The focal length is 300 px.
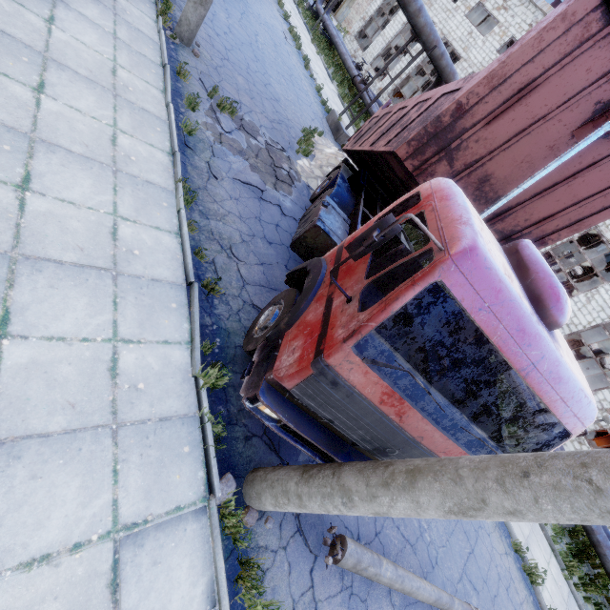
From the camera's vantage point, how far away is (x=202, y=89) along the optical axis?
8102mm

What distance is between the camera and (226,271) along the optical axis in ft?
18.4

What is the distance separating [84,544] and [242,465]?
1805mm

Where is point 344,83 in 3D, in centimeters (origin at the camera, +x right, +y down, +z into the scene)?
(295, -1652, 2273)

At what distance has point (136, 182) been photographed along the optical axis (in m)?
5.12

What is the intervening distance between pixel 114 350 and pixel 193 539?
2.34m

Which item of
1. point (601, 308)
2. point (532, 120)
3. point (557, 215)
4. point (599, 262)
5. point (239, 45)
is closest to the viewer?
point (532, 120)

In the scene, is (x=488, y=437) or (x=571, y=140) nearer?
(x=488, y=437)

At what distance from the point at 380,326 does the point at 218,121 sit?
23.6ft

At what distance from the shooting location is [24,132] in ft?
13.7

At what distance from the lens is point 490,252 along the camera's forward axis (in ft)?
8.45

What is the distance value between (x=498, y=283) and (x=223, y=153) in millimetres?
6915

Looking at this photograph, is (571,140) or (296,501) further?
(571,140)

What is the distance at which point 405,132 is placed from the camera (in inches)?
212

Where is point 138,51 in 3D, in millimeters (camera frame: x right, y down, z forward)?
(-3743, -5694, 6863)

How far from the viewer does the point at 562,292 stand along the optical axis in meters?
2.98

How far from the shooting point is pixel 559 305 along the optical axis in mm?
2904

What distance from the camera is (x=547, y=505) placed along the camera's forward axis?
6.46ft

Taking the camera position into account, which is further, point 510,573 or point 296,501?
point 510,573

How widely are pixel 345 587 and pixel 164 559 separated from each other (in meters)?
2.82

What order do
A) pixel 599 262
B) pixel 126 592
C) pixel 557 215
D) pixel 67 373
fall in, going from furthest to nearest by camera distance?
pixel 599 262, pixel 557 215, pixel 67 373, pixel 126 592

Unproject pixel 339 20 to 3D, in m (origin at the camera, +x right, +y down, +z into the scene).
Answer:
(4.92, -40.26, 43.16)

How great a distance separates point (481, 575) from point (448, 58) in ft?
57.2
